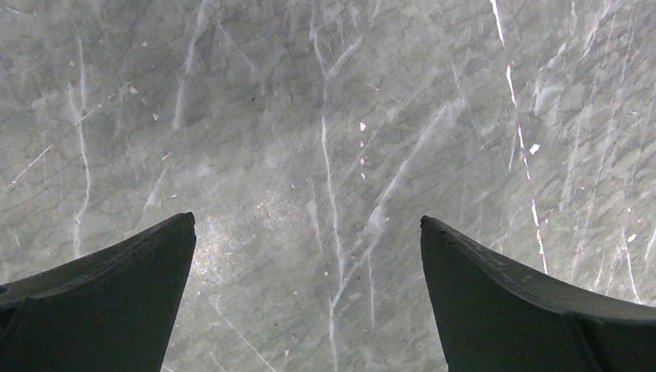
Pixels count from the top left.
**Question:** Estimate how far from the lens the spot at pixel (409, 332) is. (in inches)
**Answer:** That's 11.3 inches.

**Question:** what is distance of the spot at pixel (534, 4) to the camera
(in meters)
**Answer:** Estimated at 0.233 meters.

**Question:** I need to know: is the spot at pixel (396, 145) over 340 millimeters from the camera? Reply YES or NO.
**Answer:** NO

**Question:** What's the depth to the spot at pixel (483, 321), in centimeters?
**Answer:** 9.2 centimeters or so.

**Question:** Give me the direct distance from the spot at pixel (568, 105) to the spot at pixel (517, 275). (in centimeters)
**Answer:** My estimate is 22.4 centimeters.

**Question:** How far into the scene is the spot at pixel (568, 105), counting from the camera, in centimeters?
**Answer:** It's roughly 26.4 centimeters from the lens.

